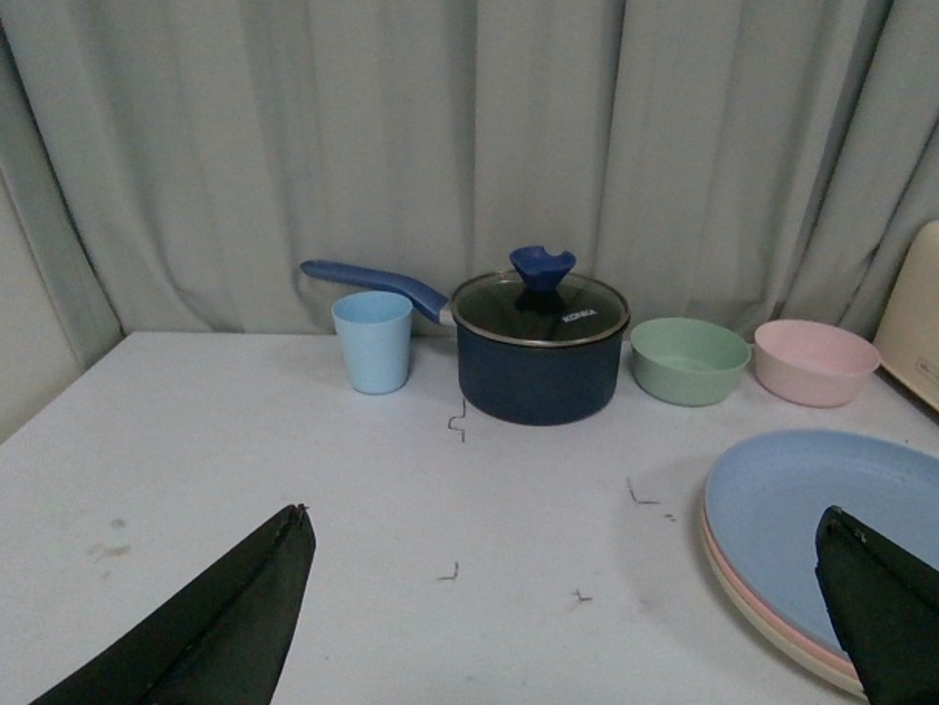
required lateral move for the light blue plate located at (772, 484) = Right
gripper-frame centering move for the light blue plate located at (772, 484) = Right 20.8 centimeters / down 24.0 centimeters
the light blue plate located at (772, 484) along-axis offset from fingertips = 29.7 centimeters
